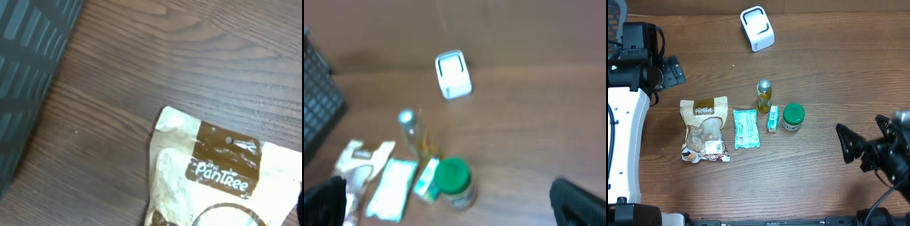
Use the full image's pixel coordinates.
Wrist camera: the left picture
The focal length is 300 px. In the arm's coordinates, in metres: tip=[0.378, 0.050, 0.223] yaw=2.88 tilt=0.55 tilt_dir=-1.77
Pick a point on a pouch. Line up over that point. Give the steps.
Pouch: at (230, 185)
Going straight down, the gripper lands at: (144, 141)
Gap right in the image ≈ 0.087 m
Gap up in the image ≈ -0.042 m
Image right, in the arm's axes = (cos(yaw), sin(yaw)) = (cos(2.88), sin(2.88)) = (-0.966, 0.259)
Image up, in the arm's axes = (-sin(yaw), cos(yaw)) = (-0.259, -0.966)
Move = gap right * image right + gap up * image up = 0.087 * (-0.966, 0.259) + (-0.042) * (-0.259, -0.966) = (-0.073, 0.063) m
Goal = tip + move = (0.378, 0.050) + (-0.073, 0.063) = (0.305, 0.113) m
Distance to move = sqrt((-0.073)^2 + 0.063^2) = 0.096 m
Already lined up (within 0.02 m)? 0.096 >= 0.02, so no
